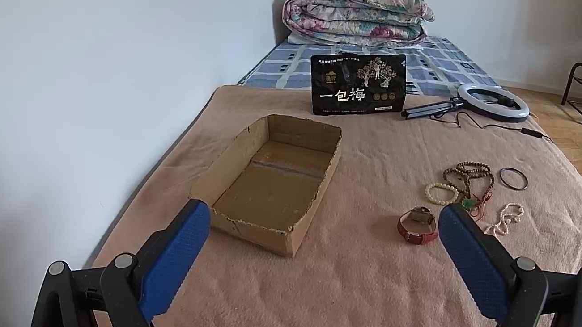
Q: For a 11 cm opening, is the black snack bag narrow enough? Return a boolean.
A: false
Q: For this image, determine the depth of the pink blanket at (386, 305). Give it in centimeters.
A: 27.8 cm
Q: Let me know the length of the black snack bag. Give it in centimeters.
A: 23.4 cm
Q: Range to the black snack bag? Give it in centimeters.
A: 66.1 cm
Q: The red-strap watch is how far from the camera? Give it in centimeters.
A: 38.8 cm
